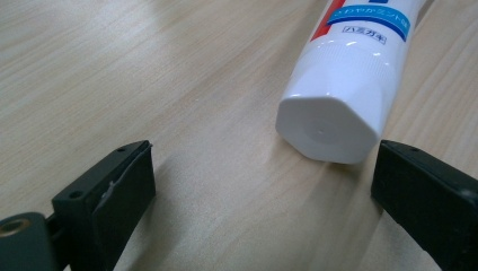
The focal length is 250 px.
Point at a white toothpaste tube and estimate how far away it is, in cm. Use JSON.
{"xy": [344, 82], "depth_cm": 7.7}
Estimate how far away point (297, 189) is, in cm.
10.5
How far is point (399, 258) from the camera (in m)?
0.093
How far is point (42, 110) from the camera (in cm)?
12.0
